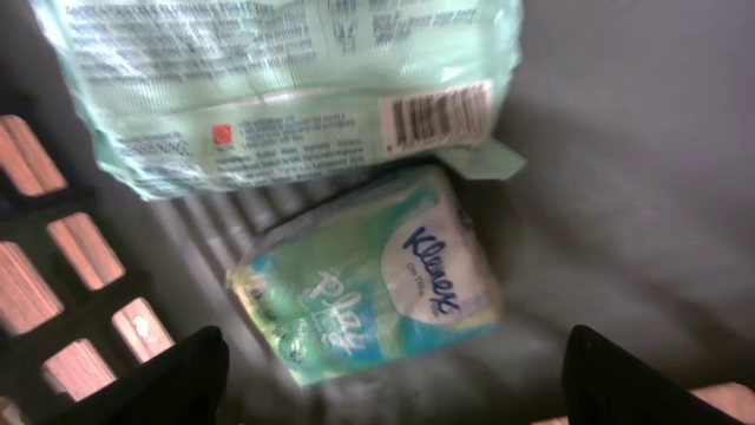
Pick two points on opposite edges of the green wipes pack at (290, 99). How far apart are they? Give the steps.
Real span ≈ 11.4 cm
Edges: (77, 99), (501, 99)
Span in the image = 501 - 77 = 424 px
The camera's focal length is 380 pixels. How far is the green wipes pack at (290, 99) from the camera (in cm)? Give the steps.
Depth = focal length · real span / span in the image = 380 · 11.4 / 424 = 10.2 cm
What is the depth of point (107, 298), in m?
0.129
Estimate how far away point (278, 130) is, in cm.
10.3
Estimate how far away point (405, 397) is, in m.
0.156
